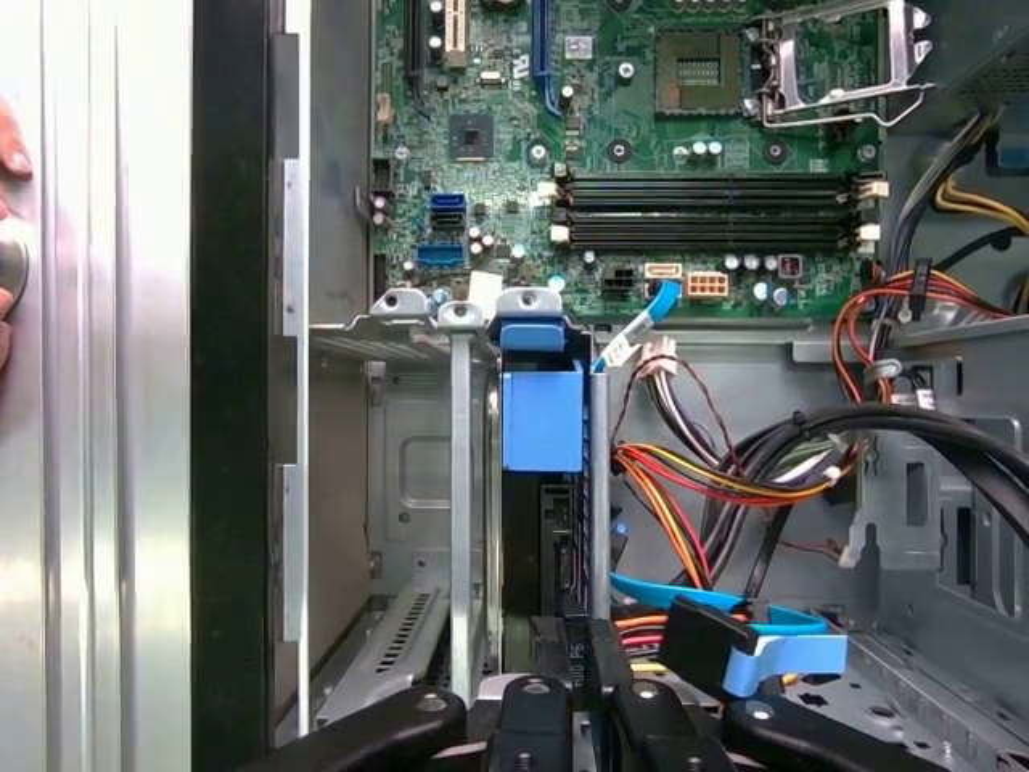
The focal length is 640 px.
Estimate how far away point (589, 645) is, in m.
0.148
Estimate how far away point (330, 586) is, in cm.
24.6
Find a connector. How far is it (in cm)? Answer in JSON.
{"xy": [705, 285], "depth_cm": 29.9}
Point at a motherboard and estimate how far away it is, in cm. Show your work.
Location: (581, 148)
Edge pixels: (373, 160), (877, 160)
Span in pixels = 877 - 373 = 504 px
Physical span: about 24.3 cm
Depth = focal length * physical span / span in pixels = 640 * 24.3 / 504 = 30.9 cm
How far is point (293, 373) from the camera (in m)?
0.161
